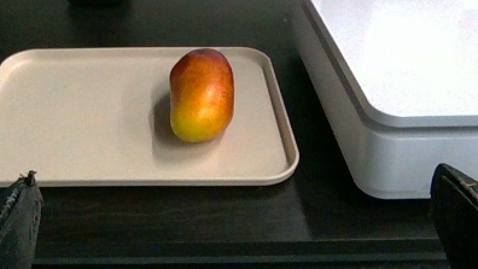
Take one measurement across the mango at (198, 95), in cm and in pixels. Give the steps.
Real size ≈ 5.7 cm
Edges: (170, 95), (234, 95)
Apparent size = 234 − 170 = 64 px
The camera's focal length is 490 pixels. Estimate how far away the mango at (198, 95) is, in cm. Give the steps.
Distance from the camera = focal length × real size ÷ apparent size = 490 × 5.7 ÷ 64 = 43.6 cm
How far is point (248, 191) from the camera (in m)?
0.392
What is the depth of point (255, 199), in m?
0.385
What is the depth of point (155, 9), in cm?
71.6
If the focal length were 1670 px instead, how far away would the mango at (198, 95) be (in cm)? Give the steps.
Distance from the camera = focal length × real size ÷ apparent size = 1670 × 5.7 ÷ 64 = 148.7 cm
